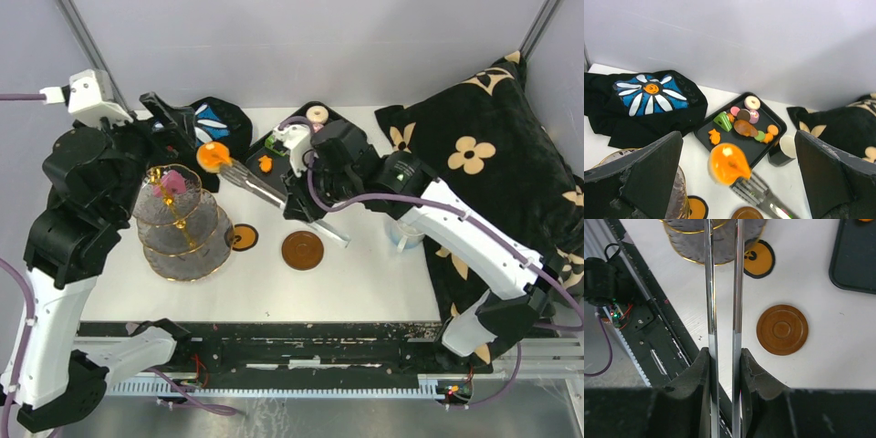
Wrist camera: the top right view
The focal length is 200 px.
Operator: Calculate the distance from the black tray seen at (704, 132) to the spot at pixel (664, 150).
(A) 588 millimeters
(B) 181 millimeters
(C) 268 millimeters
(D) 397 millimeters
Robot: A
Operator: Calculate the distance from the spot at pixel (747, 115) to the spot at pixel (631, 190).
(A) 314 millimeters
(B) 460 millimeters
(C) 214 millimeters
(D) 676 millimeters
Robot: D
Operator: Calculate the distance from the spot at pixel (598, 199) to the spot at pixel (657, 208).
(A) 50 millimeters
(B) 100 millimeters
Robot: A
